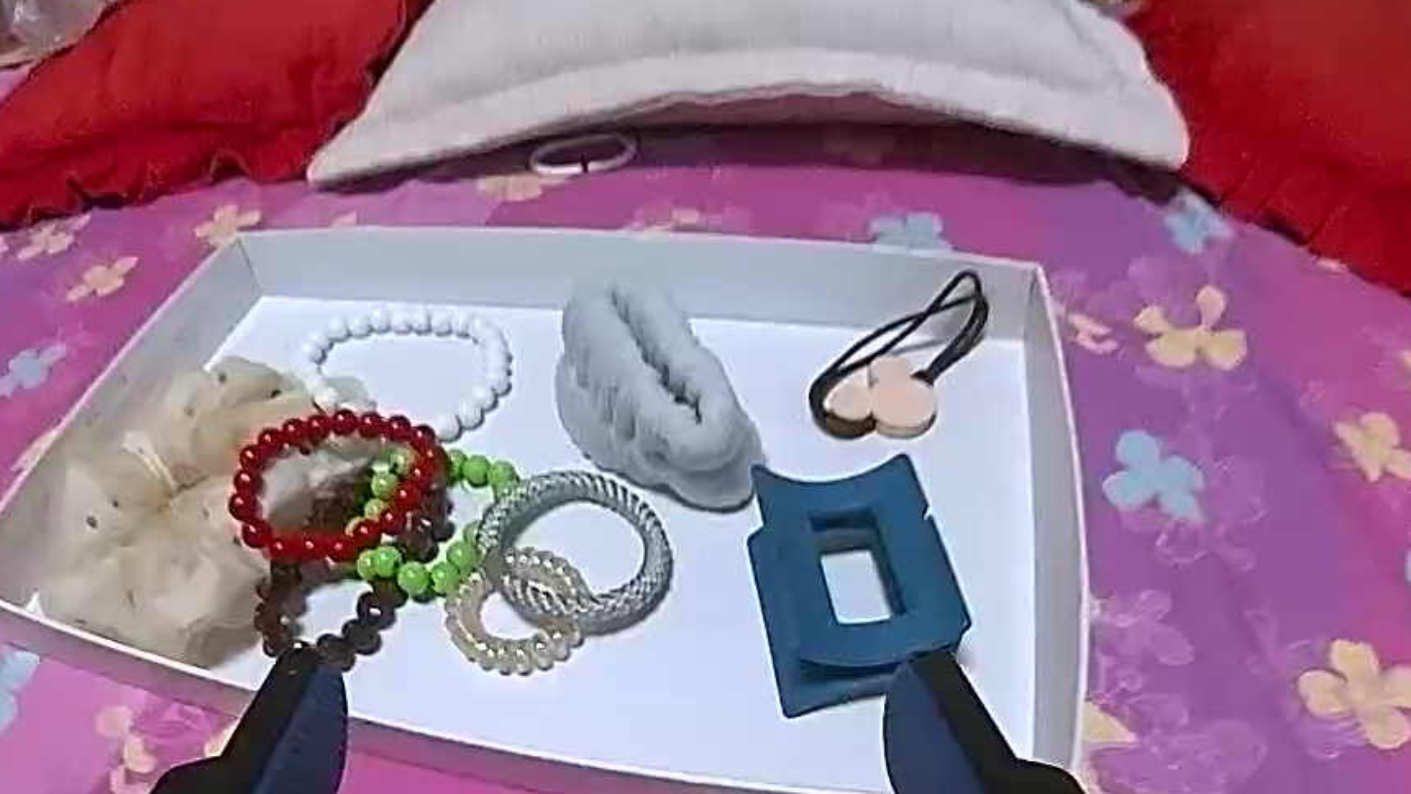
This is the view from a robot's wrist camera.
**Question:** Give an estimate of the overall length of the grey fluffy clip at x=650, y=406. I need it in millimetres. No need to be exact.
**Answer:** 82

